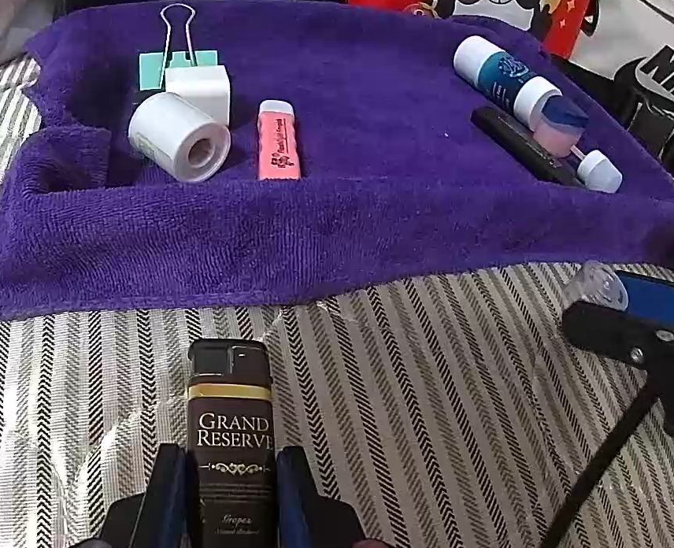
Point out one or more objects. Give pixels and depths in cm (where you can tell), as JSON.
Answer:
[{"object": "white tape roll", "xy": [179, 138], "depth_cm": 16.8}, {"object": "pink highlighter", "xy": [278, 142], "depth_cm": 19.6}, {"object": "white charger", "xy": [201, 87], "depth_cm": 19.7}, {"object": "purple towel", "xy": [355, 216], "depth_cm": 15.2}, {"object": "teal binder clip", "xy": [165, 63]}]

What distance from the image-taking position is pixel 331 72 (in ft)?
0.936

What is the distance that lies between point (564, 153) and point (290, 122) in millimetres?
177

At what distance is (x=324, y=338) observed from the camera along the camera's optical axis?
0.508ft

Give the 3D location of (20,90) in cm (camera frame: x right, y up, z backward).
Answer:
(-18.4, 12.1, -23.6)

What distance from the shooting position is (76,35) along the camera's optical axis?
0.703 feet

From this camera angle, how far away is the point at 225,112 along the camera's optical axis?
208 mm

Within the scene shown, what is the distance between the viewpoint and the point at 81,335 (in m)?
0.135

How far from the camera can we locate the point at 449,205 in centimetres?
16.3

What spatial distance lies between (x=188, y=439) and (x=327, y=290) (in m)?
0.070

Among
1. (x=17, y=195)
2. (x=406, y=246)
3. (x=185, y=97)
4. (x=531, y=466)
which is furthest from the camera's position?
(x=185, y=97)

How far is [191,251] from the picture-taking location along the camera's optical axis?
0.140 meters

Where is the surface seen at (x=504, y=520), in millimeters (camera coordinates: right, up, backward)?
(54, -70, -125)

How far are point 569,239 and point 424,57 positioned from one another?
0.192 meters

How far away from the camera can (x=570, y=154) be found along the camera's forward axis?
0.899ft

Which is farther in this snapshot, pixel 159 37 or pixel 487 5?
pixel 487 5

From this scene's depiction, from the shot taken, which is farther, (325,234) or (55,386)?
(325,234)

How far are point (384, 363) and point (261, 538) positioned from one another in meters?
0.070
